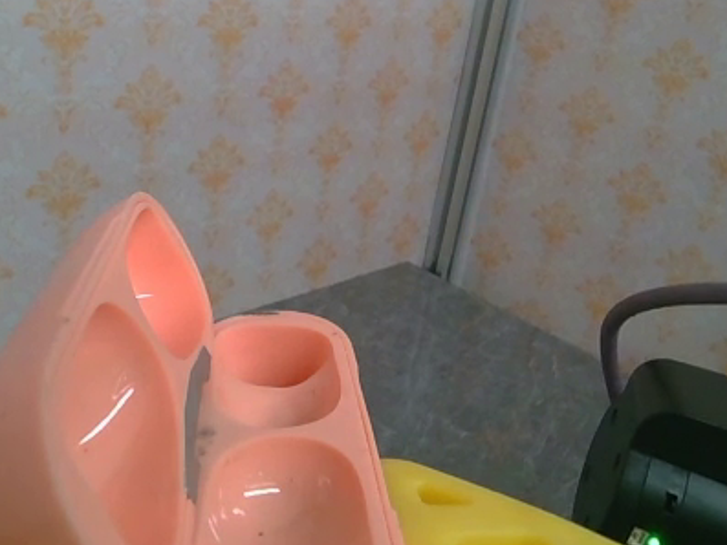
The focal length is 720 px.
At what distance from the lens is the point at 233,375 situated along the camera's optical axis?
0.318ft

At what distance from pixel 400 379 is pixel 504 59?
0.384m

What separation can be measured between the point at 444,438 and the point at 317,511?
53.7cm

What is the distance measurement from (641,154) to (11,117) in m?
0.585

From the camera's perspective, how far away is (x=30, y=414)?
5.2 cm

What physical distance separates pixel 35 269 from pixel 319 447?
0.517 m

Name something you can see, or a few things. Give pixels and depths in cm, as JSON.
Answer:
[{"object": "salmon charging case", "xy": [249, 520], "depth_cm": 7.1}]

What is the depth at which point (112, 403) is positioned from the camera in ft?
0.222

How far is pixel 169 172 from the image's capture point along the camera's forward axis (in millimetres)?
588

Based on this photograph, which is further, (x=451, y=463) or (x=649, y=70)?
(x=649, y=70)

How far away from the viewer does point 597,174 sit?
0.778 m

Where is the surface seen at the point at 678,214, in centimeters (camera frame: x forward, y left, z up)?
(73.4, -30.3, 5.7)

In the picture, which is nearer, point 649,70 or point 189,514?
point 189,514

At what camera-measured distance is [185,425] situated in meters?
0.075

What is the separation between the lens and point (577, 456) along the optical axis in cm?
60.4

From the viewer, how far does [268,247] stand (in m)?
0.714

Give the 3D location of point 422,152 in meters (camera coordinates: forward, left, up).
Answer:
(0.835, -0.066, 0.138)

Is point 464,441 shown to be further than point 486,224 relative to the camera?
No
